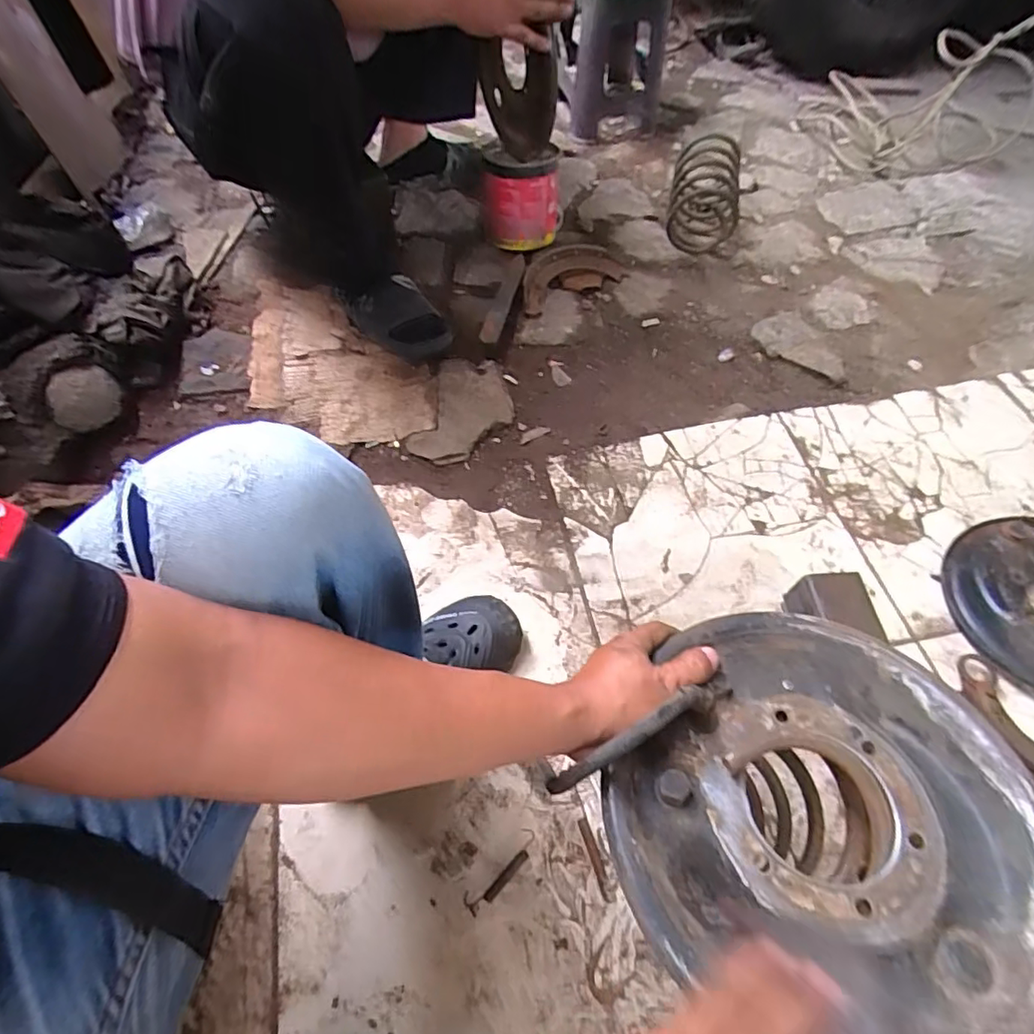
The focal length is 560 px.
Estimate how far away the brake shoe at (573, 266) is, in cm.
111.9
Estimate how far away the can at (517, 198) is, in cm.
112.3
